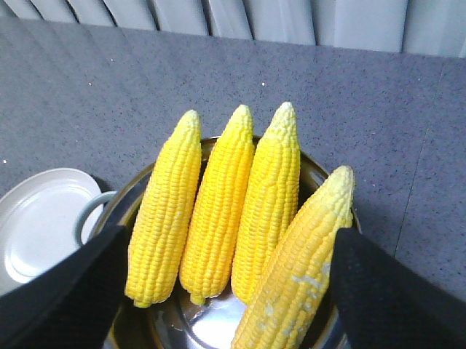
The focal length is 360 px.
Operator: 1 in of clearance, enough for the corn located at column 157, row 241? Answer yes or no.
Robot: no
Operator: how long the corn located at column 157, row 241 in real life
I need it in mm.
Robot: roughly 184 mm
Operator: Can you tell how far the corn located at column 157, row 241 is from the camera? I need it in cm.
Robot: roughly 32.4 cm
